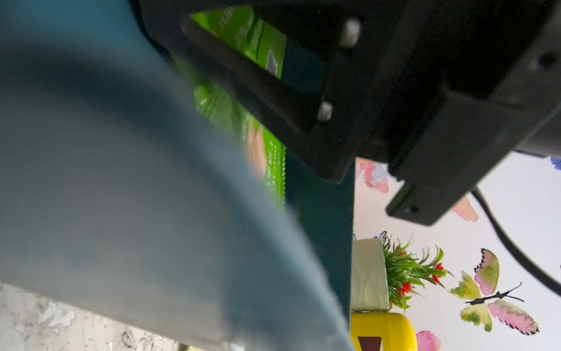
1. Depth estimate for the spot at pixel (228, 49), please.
about 0.09 m
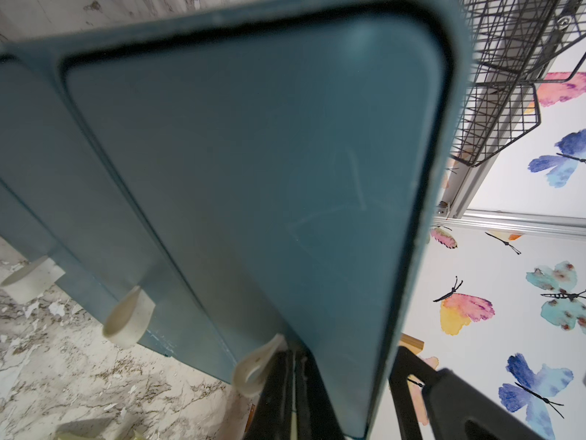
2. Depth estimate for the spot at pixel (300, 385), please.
about 0.08 m
